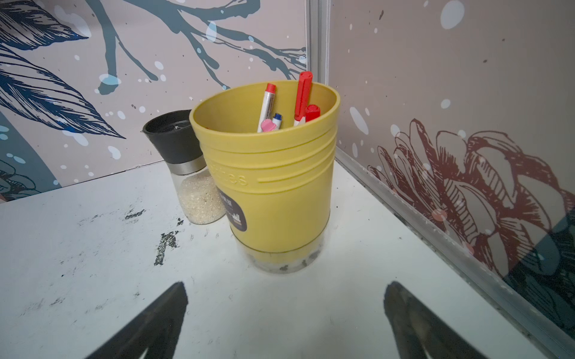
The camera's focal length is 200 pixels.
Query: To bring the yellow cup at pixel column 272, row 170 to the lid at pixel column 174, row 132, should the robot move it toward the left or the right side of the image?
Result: Left.
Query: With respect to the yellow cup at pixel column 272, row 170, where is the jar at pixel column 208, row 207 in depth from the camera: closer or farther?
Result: Farther.
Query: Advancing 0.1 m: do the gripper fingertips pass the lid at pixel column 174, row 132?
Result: No.
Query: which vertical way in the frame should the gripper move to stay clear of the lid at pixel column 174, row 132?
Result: Down.
